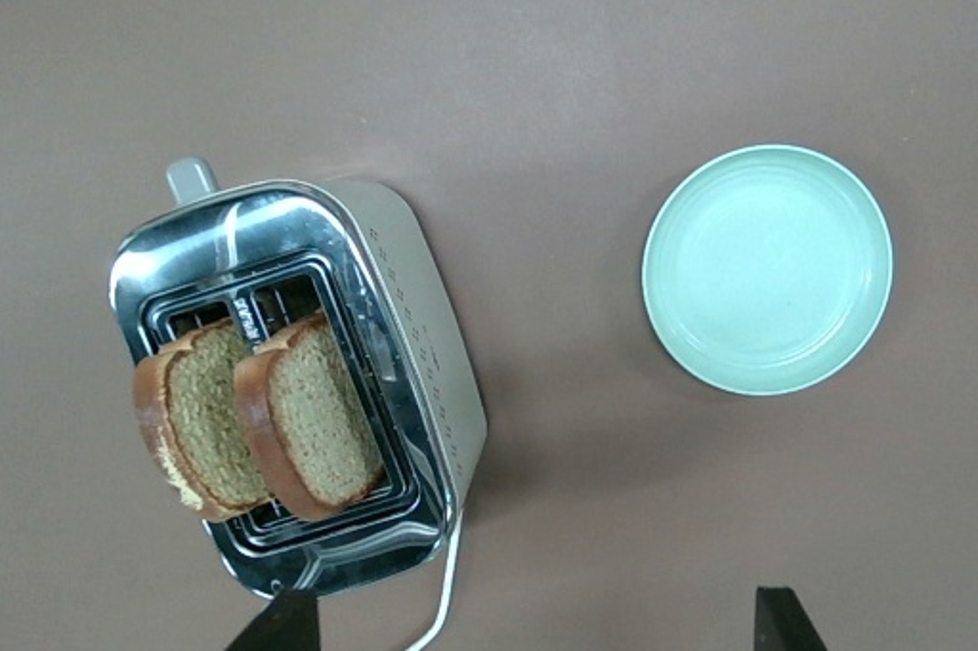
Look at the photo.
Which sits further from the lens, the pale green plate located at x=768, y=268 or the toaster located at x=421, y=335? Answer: the pale green plate
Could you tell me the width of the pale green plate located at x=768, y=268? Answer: approx. 20.0 centimeters
